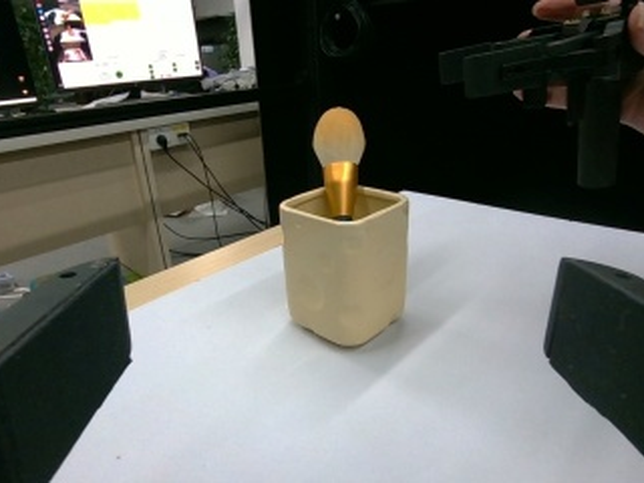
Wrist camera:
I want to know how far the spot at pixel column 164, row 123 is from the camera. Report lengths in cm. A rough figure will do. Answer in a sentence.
Relative to the camera, the spot at pixel column 164, row 123 sits at a depth of 147 cm.
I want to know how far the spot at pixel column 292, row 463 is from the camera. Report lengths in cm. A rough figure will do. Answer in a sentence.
Relative to the camera, the spot at pixel column 292, row 463 sits at a depth of 25 cm.
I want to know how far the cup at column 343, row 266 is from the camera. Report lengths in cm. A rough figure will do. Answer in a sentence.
Relative to the camera, the cup at column 343, row 266 sits at a depth of 31 cm.
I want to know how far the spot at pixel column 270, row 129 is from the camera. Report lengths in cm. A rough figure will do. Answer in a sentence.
Relative to the camera, the spot at pixel column 270, row 129 sits at a depth of 141 cm.
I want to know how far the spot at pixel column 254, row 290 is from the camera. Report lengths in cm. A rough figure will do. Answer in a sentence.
Relative to the camera, the spot at pixel column 254, row 290 sits at a depth of 44 cm.
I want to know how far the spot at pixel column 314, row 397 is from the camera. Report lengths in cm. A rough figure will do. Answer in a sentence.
Relative to the camera, the spot at pixel column 314, row 397 sits at a depth of 30 cm.
